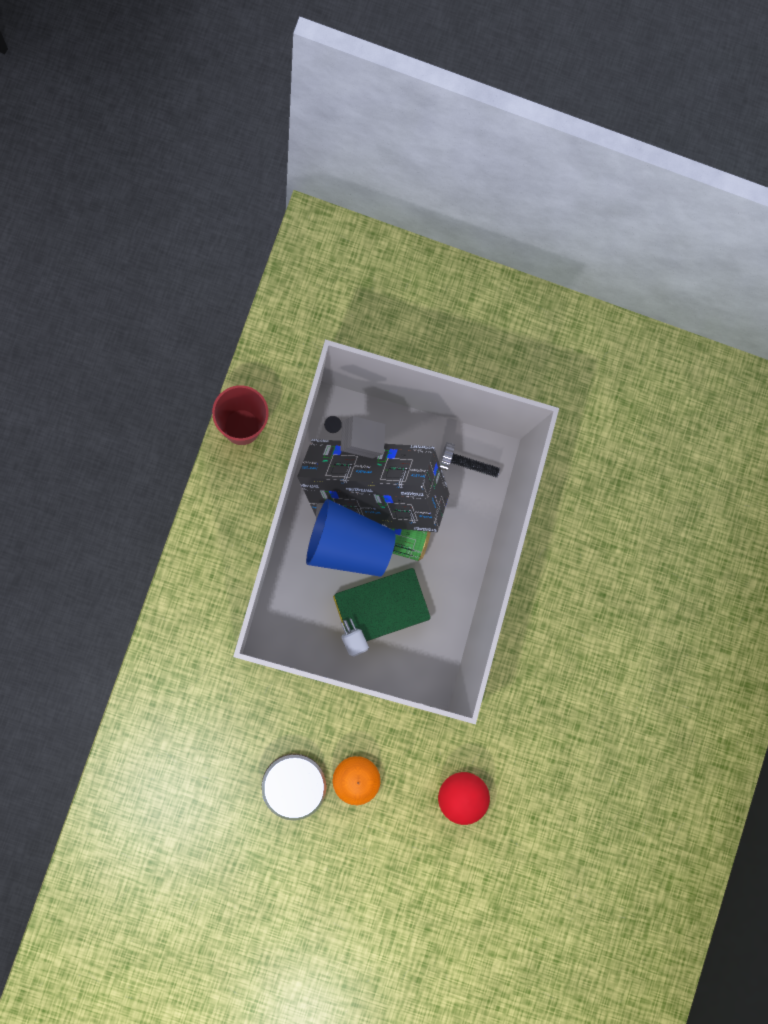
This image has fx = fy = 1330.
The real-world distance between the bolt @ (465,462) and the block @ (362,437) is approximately 0.2 m.
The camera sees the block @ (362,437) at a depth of 1.6 m.
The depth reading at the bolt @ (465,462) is 1.8 m.
